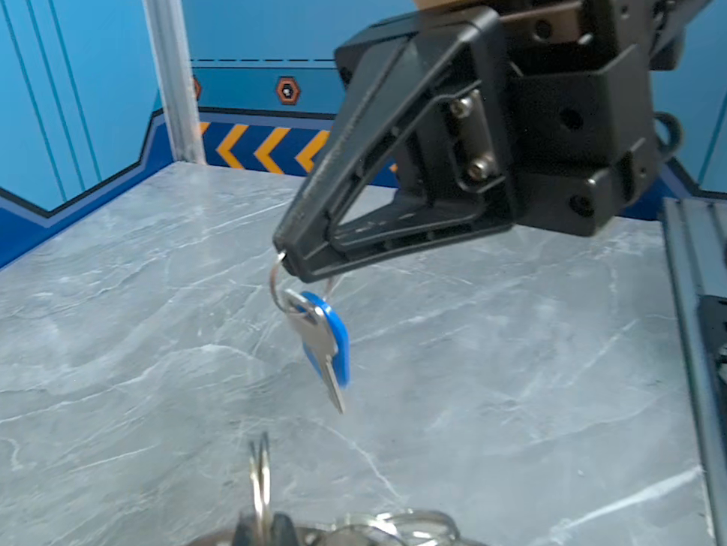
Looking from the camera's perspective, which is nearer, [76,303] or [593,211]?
[593,211]

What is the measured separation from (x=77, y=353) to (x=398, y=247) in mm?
406

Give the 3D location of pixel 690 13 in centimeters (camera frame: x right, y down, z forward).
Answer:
(11.9, -9.2, 21.4)

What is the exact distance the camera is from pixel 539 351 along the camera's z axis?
1.525 ft

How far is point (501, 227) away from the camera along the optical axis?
0.180 metres

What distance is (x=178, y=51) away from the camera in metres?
0.806

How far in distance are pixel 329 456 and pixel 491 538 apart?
0.111m

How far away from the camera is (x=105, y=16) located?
0.693m

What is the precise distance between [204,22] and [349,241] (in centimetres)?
78.4

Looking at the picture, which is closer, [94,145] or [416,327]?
[416,327]

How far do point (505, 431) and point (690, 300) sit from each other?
0.245 m

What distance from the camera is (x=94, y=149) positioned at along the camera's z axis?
71.8 cm

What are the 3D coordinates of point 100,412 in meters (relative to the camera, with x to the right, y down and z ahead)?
(-0.220, 0.109, 0.389)

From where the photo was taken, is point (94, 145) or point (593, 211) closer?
point (593, 211)

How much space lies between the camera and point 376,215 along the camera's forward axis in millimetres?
182

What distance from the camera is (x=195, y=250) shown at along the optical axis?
23.66 inches

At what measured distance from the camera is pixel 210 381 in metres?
0.423
